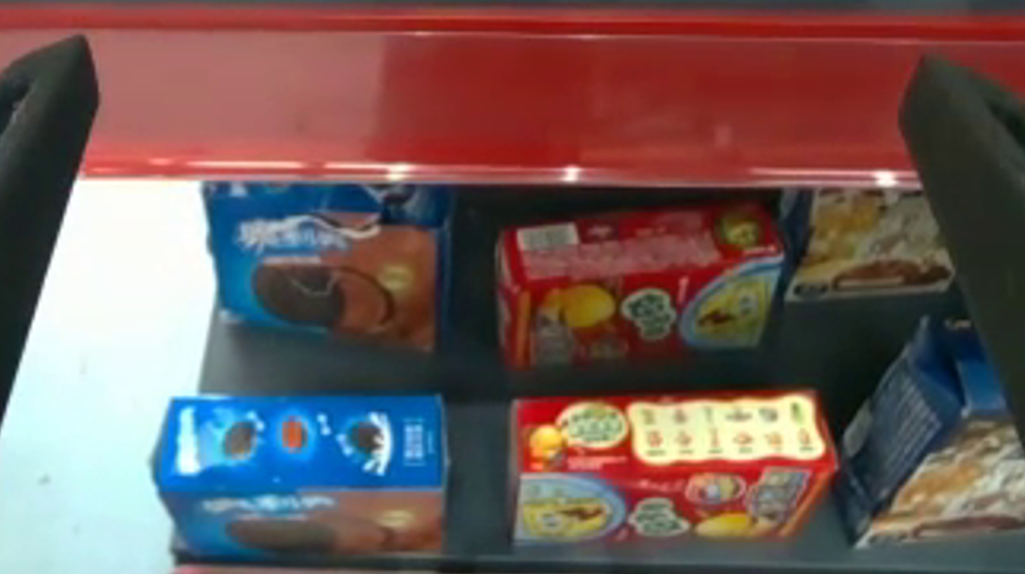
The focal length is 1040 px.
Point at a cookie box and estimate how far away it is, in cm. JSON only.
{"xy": [299, 477], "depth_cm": 47.4}
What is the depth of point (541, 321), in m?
0.56
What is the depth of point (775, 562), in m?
0.52
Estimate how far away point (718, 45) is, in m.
0.23
